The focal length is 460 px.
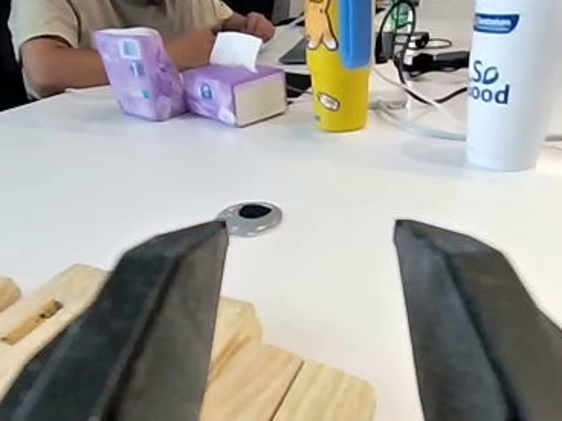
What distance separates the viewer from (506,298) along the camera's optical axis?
0.064m

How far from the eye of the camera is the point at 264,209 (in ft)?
1.306

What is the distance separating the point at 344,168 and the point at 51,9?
2.458 ft

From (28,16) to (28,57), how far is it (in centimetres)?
8.7

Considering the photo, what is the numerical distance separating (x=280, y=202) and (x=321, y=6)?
24.3 centimetres

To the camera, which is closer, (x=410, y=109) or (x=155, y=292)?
(x=155, y=292)

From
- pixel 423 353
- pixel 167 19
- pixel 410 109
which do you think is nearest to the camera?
pixel 423 353

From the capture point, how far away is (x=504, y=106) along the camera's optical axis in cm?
40.9

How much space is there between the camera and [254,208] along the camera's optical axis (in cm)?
40.2

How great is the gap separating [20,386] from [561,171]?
0.477 metres

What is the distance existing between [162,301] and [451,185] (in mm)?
396

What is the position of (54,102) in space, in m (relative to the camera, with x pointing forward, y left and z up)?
(0.816, 0.390, 0.185)

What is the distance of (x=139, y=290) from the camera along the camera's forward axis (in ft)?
0.223

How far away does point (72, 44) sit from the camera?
3.017 feet

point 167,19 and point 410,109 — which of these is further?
point 167,19

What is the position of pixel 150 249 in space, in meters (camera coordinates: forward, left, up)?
(0.077, 0.021, -0.006)

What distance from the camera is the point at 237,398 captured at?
204 mm

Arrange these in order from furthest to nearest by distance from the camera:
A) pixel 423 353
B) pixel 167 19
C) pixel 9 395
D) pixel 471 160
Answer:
pixel 167 19 → pixel 471 160 → pixel 423 353 → pixel 9 395

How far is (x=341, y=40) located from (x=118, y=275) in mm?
499

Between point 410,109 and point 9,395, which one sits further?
point 410,109

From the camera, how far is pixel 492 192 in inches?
15.83

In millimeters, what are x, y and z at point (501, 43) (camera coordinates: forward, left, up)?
(390, -187, 142)

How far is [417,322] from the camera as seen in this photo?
83mm
